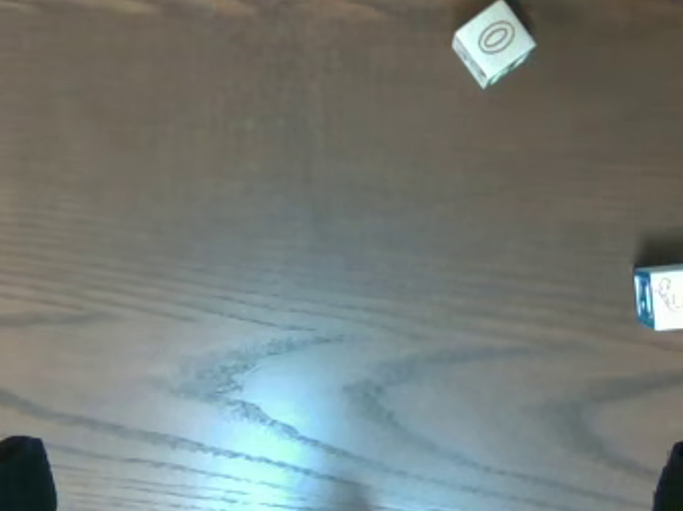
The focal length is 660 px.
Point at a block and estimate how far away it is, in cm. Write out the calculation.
Pixel: (493, 43)
Edges: (465, 64), (520, 24)
Span in the image = √((520 - 465)² + (64 - 24)²) = 68 px
Real span ≈ 3.4 cm
Distance from the camera = focal length × real span / span in the image = 660 × 3.4 / 68 = 33.0 cm
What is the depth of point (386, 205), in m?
0.375
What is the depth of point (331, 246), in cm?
37.9
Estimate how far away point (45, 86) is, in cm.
39.5
